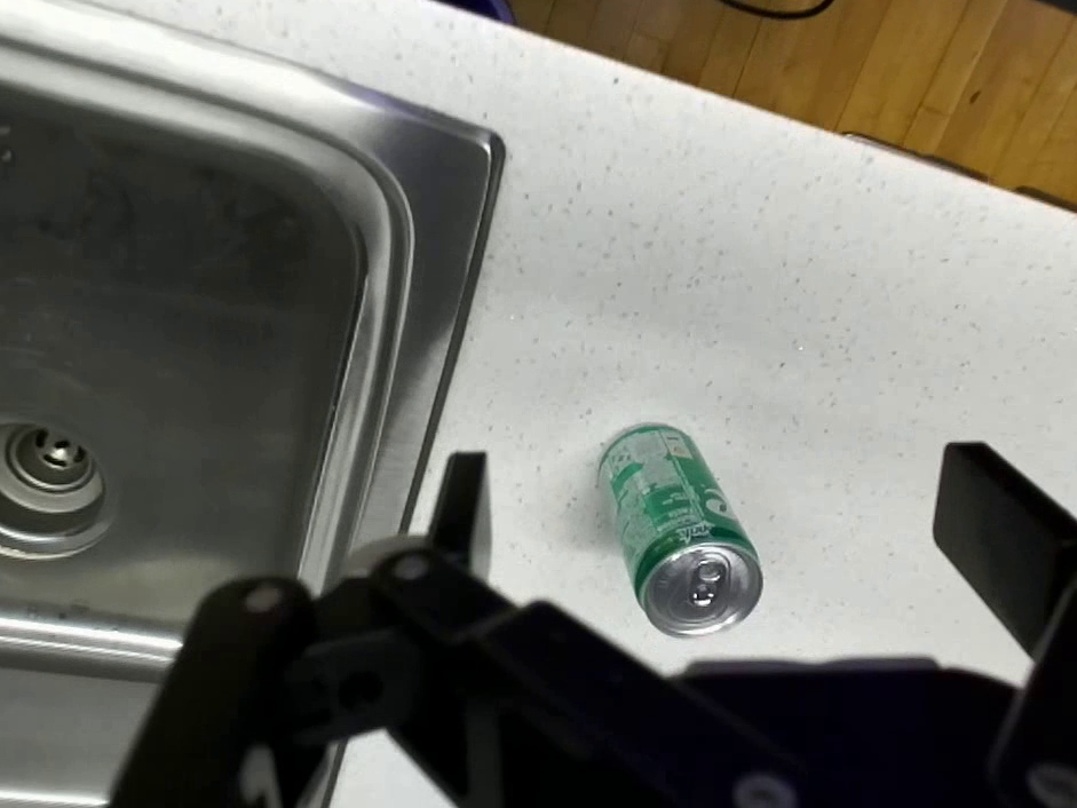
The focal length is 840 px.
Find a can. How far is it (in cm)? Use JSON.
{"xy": [689, 552], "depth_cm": 35.7}
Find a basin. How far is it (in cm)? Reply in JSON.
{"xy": [150, 228], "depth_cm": 48.5}
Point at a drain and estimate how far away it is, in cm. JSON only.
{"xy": [23, 497], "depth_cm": 58.4}
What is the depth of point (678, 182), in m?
0.386
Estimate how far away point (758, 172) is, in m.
0.390
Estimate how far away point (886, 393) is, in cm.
45.5
